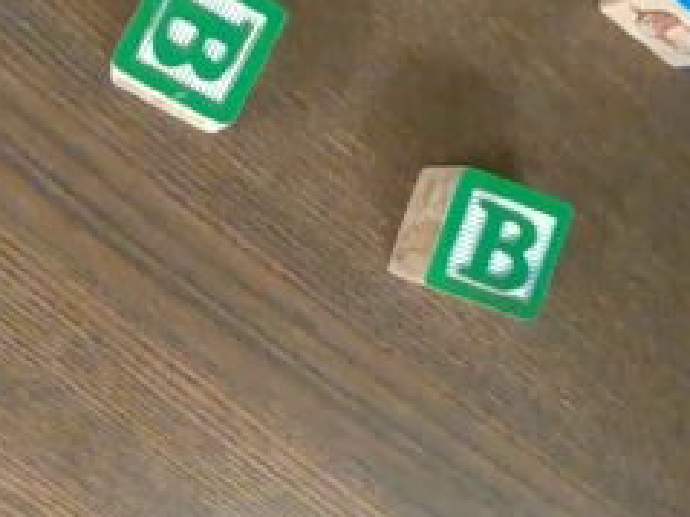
- Say how far the spot at pixel (310, 241) is from the spot at pixel (324, 171). Answer in mm. No need to be exact. Number only.
= 18
- Let me know the depth of the spot at pixel (324, 171). Answer in mm. No need to be exact. Number only.
= 242
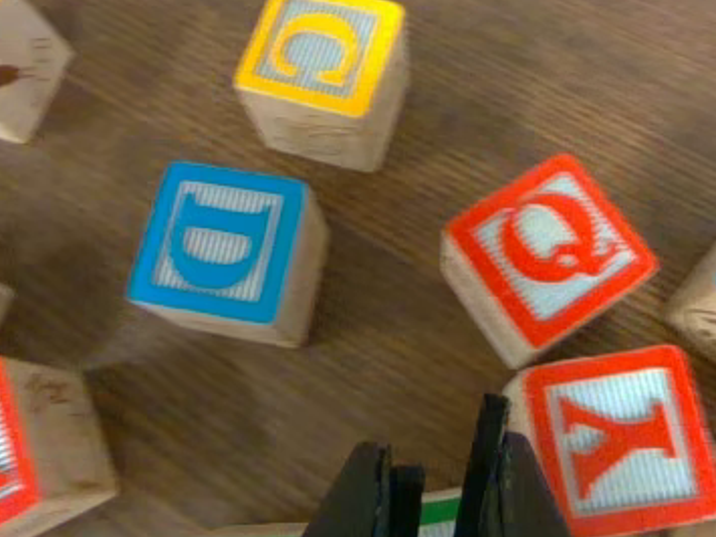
- Say how far the spot at pixel (606, 257) is from the spot at pixel (192, 374). Answer in mm. No need to be exact. Number only.
= 96
- Let me know the depth of the spot at pixel (200, 208). Answer in mm. No need to be exact. Number only.
= 134
